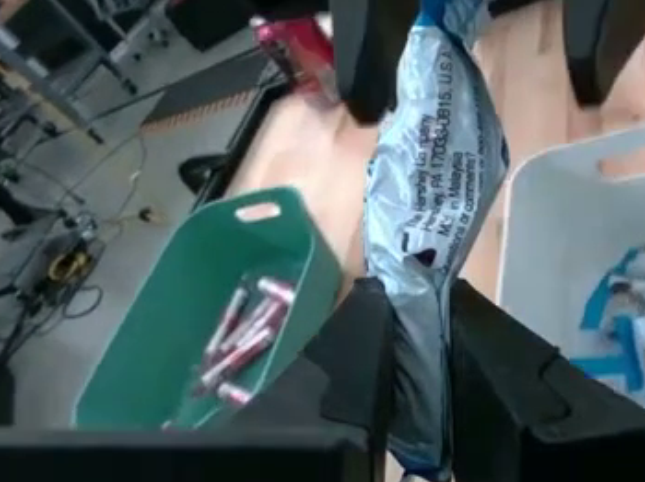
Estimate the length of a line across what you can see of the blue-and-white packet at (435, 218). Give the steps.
Real size ≈ 1.9 cm
Opposite edges: (364, 205), (480, 226)
Size in pixels = √((480 - 364)² + (226 - 205)²) = 118 px
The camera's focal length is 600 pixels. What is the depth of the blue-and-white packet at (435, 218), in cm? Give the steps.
Distance from the camera = focal length × real size / size in pixels = 600 × 1.9 / 118 = 9.7 cm
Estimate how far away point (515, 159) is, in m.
0.46
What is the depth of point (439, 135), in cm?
9.7
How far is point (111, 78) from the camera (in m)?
5.10
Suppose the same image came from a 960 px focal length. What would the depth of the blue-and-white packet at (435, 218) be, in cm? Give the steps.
Distance from the camera = focal length × real size / size in pixels = 960 × 1.9 / 118 = 15.5 cm
